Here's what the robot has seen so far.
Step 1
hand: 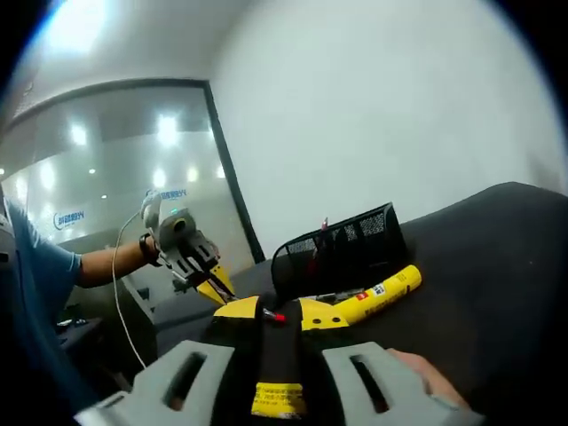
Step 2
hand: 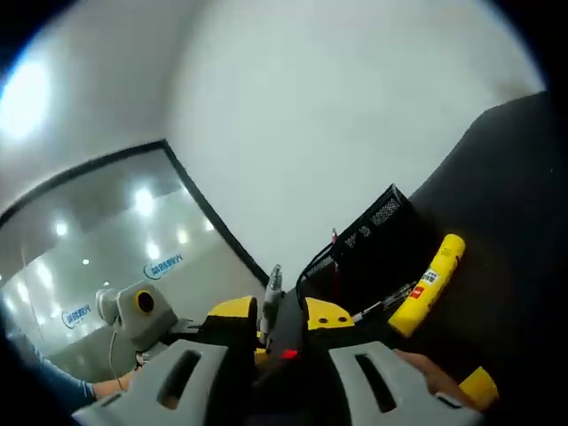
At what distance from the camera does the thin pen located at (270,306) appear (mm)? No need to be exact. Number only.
111
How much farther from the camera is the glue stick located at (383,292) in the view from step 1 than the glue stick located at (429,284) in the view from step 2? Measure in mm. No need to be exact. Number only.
45
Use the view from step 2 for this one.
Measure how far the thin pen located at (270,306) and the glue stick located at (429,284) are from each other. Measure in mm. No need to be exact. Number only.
141
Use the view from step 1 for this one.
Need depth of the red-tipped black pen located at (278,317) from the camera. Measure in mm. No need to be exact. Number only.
247
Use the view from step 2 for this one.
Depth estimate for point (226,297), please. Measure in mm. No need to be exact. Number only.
919
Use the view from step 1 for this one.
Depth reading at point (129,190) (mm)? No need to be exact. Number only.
783
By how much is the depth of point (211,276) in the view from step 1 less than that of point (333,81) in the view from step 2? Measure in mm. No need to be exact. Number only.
212
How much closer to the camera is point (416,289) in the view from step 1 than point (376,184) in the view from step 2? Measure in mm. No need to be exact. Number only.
380
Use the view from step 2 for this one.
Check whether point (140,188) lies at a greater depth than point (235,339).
yep
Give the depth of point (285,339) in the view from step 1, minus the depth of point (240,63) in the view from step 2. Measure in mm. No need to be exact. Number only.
-472
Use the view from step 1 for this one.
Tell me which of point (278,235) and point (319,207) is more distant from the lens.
point (278,235)
